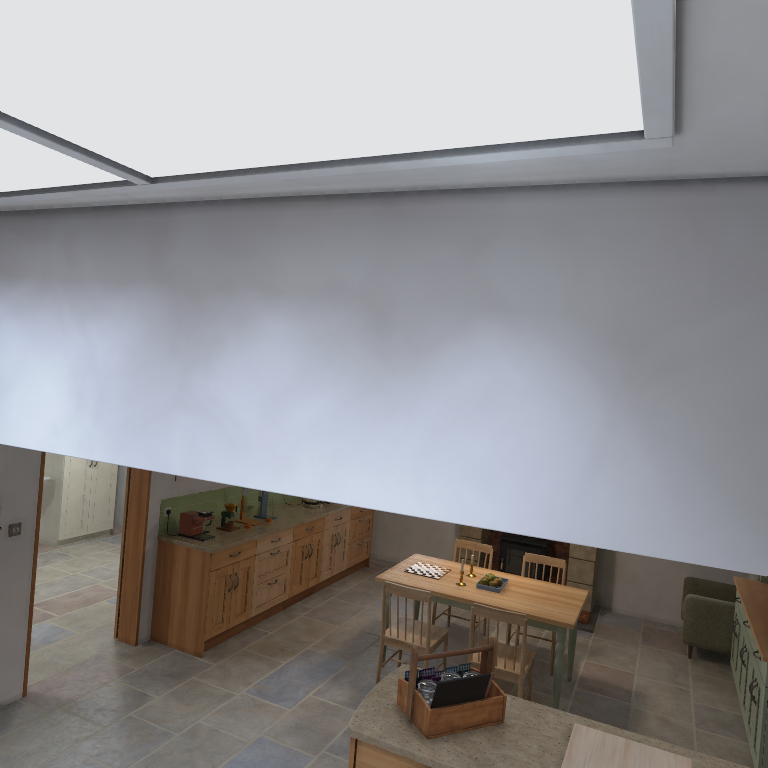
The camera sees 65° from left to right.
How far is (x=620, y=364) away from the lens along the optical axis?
1.430 meters

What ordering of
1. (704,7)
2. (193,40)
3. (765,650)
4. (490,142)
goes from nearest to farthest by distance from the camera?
(704,7) < (193,40) < (490,142) < (765,650)

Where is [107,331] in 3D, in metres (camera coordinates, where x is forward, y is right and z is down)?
(2.054, -0.943, -0.179)

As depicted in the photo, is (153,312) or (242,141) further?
(153,312)

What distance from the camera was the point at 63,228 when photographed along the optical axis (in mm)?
2151

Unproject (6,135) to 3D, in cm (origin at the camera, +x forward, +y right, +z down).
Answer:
(145.3, -91.2, -60.0)

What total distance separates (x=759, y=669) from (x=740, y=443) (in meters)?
3.581

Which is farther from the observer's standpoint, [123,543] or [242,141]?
[123,543]

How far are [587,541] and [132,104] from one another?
4.569ft

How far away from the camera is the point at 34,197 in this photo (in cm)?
194.3

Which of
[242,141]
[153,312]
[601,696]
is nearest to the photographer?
[242,141]

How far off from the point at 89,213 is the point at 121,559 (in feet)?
12.702

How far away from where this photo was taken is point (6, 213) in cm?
227.5

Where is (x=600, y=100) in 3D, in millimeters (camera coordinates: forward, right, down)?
(1042, 375, -491)

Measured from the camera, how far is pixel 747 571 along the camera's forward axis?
1325 mm

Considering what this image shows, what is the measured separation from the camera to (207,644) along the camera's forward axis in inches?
200.04

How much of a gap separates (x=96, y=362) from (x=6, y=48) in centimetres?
120.2

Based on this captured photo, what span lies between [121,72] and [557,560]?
5424 millimetres

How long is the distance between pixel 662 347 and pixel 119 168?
1444 millimetres

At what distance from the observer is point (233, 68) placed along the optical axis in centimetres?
103.7

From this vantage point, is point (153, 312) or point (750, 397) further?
point (153, 312)

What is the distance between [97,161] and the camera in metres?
1.534

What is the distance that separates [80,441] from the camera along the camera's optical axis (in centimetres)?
209.0
